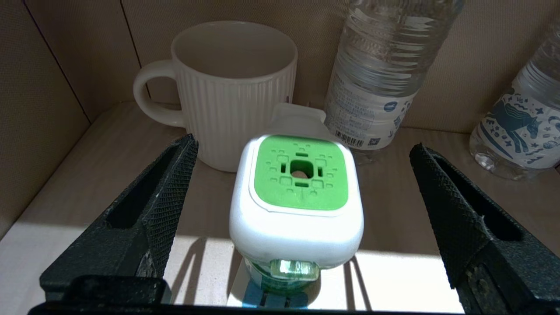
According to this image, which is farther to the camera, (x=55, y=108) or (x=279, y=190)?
(x=55, y=108)

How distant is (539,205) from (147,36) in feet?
1.243

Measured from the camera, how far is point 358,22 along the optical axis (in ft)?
0.611

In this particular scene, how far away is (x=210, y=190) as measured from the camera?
0.245 m

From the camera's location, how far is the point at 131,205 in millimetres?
80

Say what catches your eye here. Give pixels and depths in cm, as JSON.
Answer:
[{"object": "bottle", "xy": [385, 70], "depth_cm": 19.4}, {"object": "mug", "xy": [232, 87], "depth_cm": 19.2}]

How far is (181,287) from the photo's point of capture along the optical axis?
189mm

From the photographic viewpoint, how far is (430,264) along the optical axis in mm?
211

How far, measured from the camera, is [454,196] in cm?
8.8

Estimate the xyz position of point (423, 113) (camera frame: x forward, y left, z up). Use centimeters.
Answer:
(29.3, -14.9, 4.6)

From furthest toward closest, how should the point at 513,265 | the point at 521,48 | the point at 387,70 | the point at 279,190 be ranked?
the point at 521,48, the point at 387,70, the point at 279,190, the point at 513,265

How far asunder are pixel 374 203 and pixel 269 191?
168mm

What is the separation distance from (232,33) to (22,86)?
0.509ft

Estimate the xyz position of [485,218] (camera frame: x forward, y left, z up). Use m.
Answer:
(0.082, -0.060, -0.018)

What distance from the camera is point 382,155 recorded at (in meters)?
0.285

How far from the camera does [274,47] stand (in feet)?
0.797

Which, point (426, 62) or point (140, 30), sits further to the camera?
point (140, 30)

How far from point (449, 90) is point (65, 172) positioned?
14.17 inches
